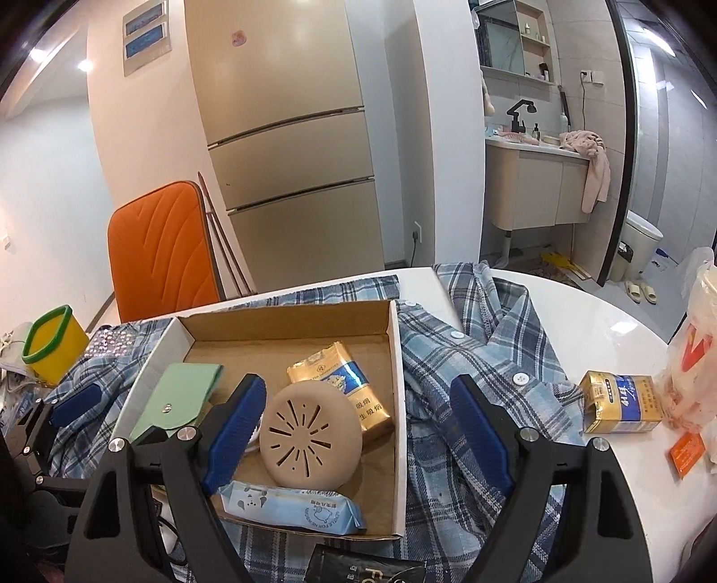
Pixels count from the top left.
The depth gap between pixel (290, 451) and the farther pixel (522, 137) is 33.8 inches.
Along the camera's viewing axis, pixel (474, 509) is 4.8 inches out.
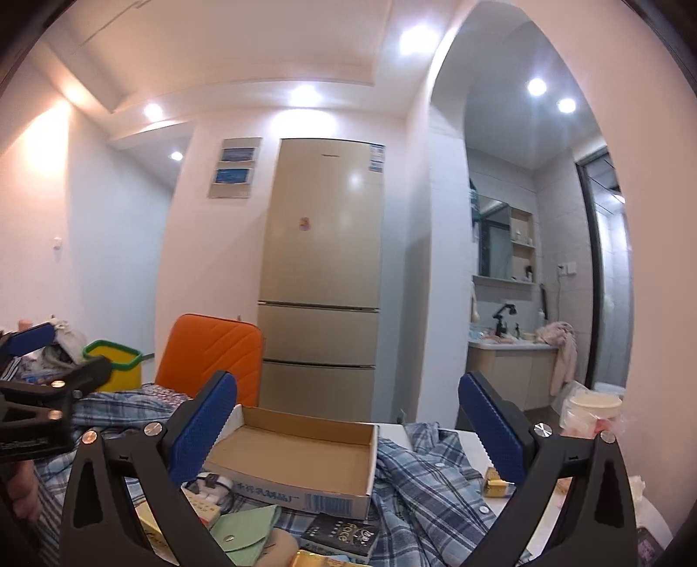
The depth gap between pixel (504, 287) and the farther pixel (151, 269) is 40.8 inches.
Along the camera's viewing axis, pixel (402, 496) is 9.3 inches out.
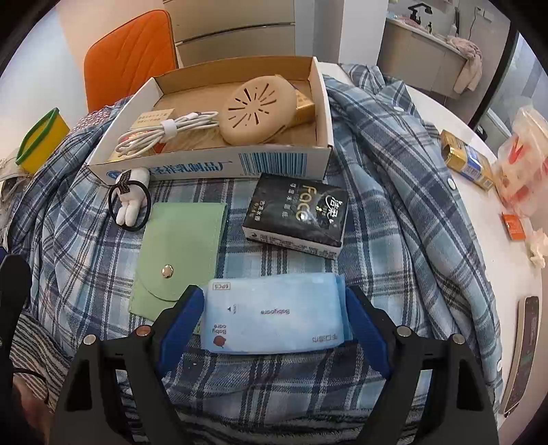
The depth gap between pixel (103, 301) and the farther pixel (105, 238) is 1.0 inches.
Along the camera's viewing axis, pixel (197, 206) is 6.0 inches out.
